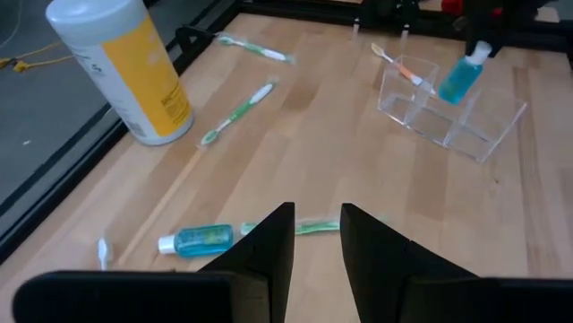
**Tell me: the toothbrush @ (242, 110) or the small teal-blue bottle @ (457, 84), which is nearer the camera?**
the small teal-blue bottle

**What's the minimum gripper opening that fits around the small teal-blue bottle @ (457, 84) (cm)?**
3.2 cm

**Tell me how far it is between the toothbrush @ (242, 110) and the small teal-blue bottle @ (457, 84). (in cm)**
33.8 cm

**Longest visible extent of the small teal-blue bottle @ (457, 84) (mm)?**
90 mm

